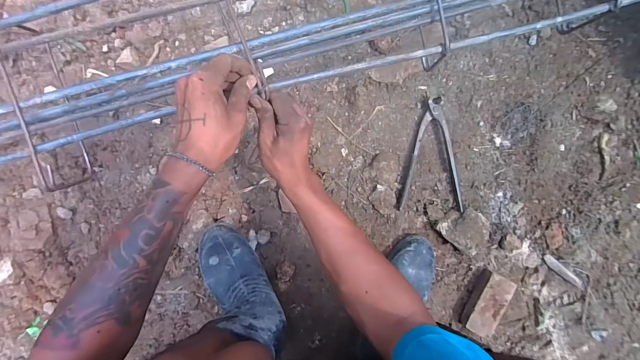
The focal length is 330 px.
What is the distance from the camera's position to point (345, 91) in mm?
610

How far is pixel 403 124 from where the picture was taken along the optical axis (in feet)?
2.033

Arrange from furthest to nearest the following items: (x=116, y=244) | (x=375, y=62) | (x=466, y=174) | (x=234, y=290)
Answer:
(x=466, y=174)
(x=234, y=290)
(x=375, y=62)
(x=116, y=244)

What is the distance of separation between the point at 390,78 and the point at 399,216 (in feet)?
0.839

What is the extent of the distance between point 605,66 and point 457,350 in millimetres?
646

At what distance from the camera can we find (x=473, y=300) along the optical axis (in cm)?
65.1

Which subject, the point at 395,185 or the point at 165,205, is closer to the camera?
the point at 165,205

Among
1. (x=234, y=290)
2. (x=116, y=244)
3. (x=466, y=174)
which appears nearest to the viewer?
(x=116, y=244)

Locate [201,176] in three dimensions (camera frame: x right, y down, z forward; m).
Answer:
(-0.113, -0.003, 0.313)

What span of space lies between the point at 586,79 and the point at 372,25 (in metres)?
0.520

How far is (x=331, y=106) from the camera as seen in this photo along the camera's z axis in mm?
609

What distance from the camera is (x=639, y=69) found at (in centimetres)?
64.4

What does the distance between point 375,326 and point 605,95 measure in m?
0.641

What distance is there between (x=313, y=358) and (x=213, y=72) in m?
0.559

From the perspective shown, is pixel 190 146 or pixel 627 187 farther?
pixel 627 187

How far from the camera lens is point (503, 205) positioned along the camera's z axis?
650 millimetres

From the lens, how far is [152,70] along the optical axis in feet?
1.240

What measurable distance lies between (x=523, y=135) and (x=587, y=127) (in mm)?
125

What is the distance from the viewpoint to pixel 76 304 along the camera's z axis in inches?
10.86

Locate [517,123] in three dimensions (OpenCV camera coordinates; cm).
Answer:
(38.3, -11.0, 63.8)

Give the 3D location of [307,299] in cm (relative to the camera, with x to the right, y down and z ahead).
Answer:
(-2.5, 22.9, 63.3)

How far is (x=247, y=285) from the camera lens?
0.557 metres

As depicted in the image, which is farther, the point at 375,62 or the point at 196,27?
the point at 196,27
